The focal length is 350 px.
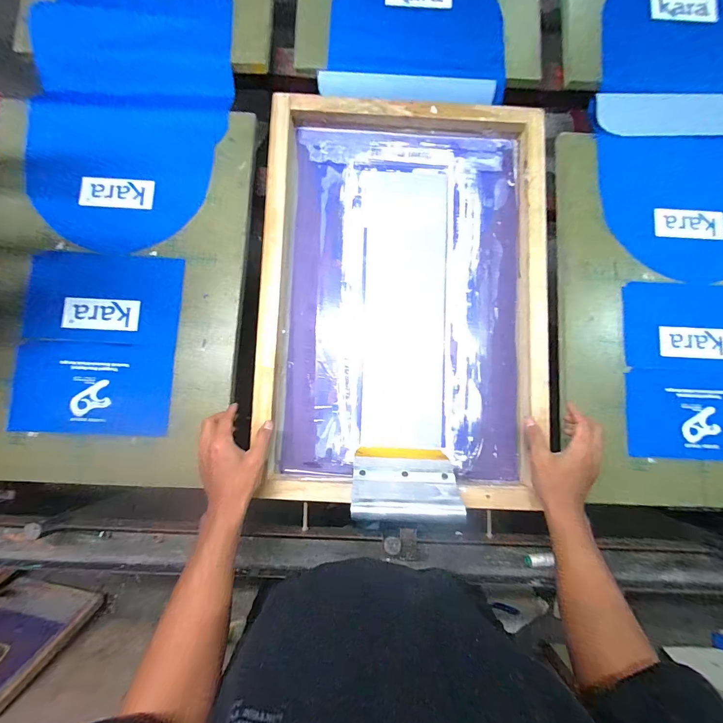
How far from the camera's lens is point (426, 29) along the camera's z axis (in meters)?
0.661

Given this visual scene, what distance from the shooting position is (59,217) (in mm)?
604

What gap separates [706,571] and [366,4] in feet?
3.700

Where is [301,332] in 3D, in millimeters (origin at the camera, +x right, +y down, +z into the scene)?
(-99, -48, 580)

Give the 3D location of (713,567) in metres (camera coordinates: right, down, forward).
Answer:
(0.538, 0.314, 0.510)

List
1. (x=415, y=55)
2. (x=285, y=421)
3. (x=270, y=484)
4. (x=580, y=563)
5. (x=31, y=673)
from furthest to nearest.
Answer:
(x=31, y=673), (x=415, y=55), (x=285, y=421), (x=270, y=484), (x=580, y=563)

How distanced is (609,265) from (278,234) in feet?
1.795

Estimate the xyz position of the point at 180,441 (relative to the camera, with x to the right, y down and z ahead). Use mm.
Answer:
(-291, 130, 563)

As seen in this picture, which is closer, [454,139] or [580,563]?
[580,563]

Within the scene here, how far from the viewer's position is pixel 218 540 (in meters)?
0.403

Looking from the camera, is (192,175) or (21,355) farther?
(192,175)

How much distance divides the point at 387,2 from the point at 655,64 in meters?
0.544

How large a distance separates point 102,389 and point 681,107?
1204 mm

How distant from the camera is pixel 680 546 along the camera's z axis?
0.534 metres

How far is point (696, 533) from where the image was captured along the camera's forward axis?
52.2cm

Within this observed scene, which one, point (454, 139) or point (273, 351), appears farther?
point (454, 139)

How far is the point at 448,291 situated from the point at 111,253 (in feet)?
2.030

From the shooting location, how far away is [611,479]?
0.642 meters

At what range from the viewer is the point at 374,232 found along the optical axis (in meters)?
0.602

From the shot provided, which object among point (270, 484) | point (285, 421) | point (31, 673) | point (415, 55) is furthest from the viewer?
point (31, 673)

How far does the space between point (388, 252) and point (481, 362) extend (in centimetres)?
24.4

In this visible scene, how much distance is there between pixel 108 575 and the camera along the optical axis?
121.0 centimetres

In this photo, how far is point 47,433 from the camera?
0.570 meters
